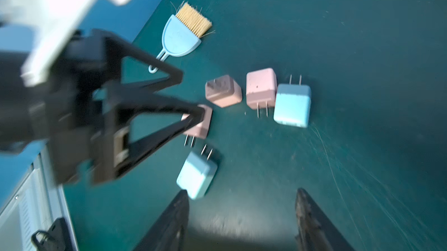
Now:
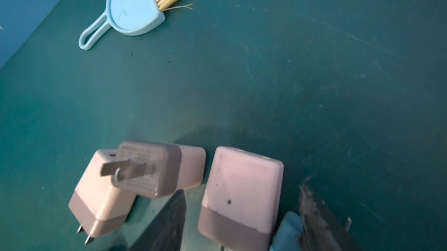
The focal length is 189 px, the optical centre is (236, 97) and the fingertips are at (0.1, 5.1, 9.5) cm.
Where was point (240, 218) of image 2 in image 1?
[262, 89]
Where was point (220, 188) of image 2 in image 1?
[252, 84]
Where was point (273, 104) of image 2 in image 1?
[265, 56]
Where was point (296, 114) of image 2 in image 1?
[275, 56]
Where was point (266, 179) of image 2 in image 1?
[268, 73]
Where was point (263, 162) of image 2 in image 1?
[265, 69]
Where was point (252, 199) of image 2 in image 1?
[265, 81]
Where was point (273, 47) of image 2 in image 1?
[259, 36]
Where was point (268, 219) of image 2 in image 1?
[273, 85]
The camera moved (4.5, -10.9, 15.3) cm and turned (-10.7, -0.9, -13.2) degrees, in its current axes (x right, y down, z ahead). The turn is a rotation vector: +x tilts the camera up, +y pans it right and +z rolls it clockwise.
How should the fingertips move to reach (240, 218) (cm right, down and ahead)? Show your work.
Same point in image 1: (262, 89)
Lens distortion: small
With the camera's turn undone = (262, 89) rotated by (10.7, 0.9, 13.2) degrees = (271, 60)
Shift in y = 60 - 218 = -158 px
Pixels from centre = 60 - 97 = -37 px
Depth = (focal length × move down - pixels from centre × move ahead) / shift = (189 × (-10.9) - (-37) × 15.3) / (-158) = (-2060.1 - (-566.1)) / (-158) = -1494 / (-158) = 9.5 cm
Right of the camera ≈ 0.2 cm
Down from the camera ≈ 5.7 cm
Offset = (right, down, depth) - fingertips = (0.2, 5.7, 9.5) - (0.1, 5.1, 9.5) = (0.1, 0.6, 0.0) cm
If I closed now, would that point be between the fingertips? yes
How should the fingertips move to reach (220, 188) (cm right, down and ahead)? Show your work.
Same point in image 1: (252, 84)
Lens distortion: small
With the camera's turn undone = (252, 84) rotated by (10.7, 0.9, 13.2) degrees = (262, 52)
Shift in y = 52 - 188 = -136 px
Pixels from centre = 52 - 97 = -45 px
Depth = (focal length × move down - pixels from centre × move ahead) / shift = (189 × (-10.9) - (-45) × 15.3) / (-136) = (-2060.1 - (-688.5)) / (-136) = -1371.6 / (-136) = 10.1 cm
Right of the camera ≈ -0.9 cm
Down from the camera ≈ 4.6 cm
Offset = (right, down, depth) - fingertips = (-0.9, 4.6, 10.1) - (0.1, 5.1, 9.5) = (-1.0, -0.5, 0.6) cm
If I closed now, would that point be between the fingertips? maybe
